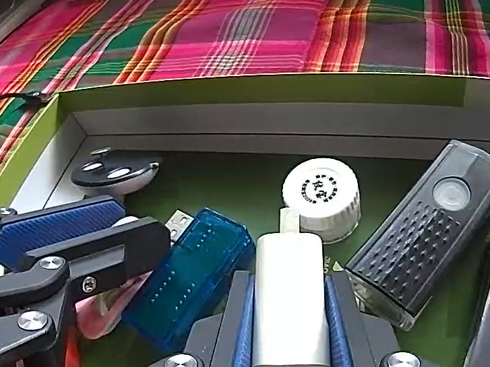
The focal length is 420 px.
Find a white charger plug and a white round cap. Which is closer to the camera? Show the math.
White charger plug: pixel (290, 344), depth ≈ 9.8 cm
White round cap: pixel (320, 188), depth ≈ 14.4 cm
Comparison: 9.8 < 14.4
Answer: white charger plug
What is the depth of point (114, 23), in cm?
32.4
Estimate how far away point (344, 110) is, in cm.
16.4
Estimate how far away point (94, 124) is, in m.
0.212
